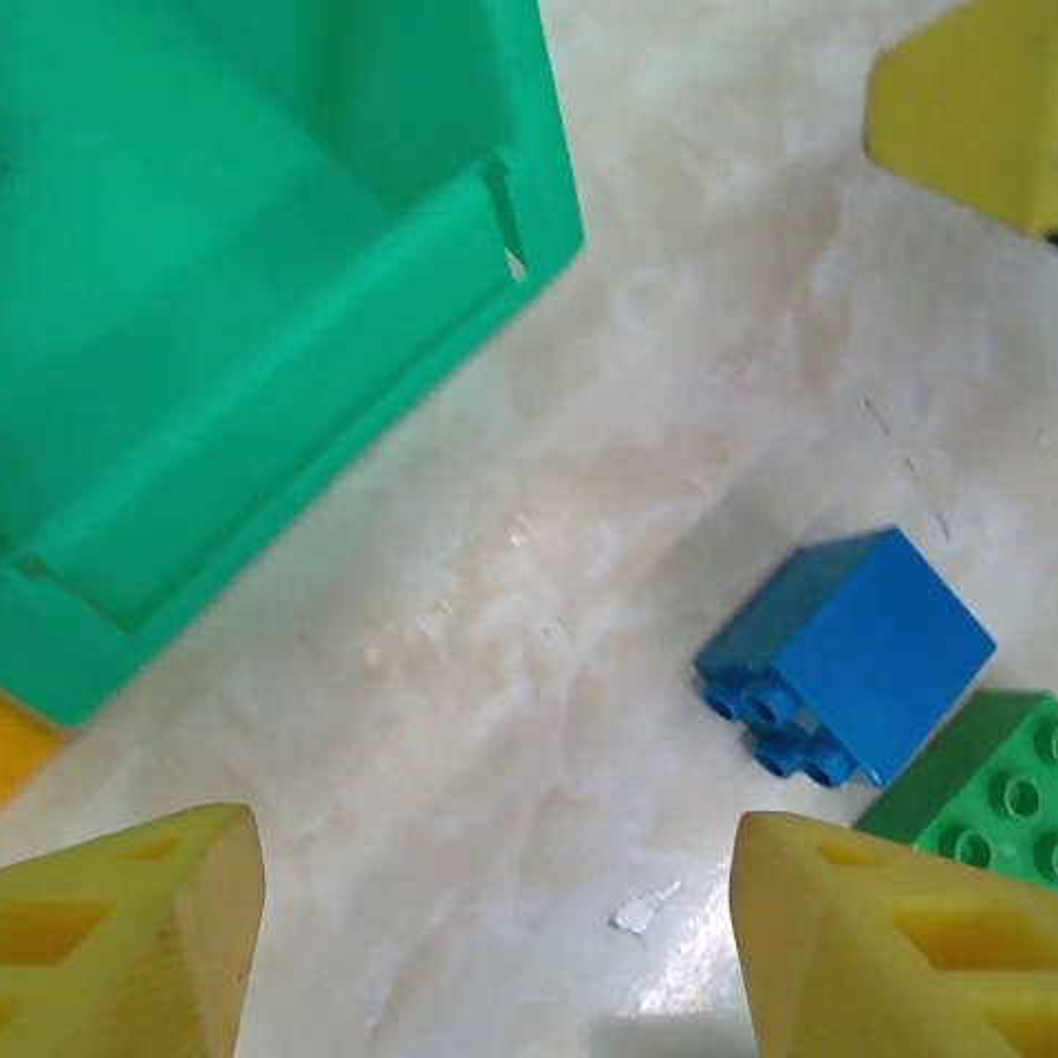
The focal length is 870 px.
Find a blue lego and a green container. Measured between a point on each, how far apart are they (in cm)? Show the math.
Blue lego: at (849, 655), depth: about 15.7 cm
Green container: at (256, 219), depth: about 17.4 cm
Gap across the image: about 14.1 cm
Depth gap = 17.4 - 15.7 = 1.7 cm
Straight-line distance = sqrt(gap across the image^2 + depth gap^2) = sqrt(14.1^2 + 1.7^2) = 14.2 cm
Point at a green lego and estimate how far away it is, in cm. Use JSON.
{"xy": [1012, 794], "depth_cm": 17.4}
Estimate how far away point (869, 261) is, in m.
0.211
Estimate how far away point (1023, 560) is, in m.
0.208
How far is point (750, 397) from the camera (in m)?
0.198
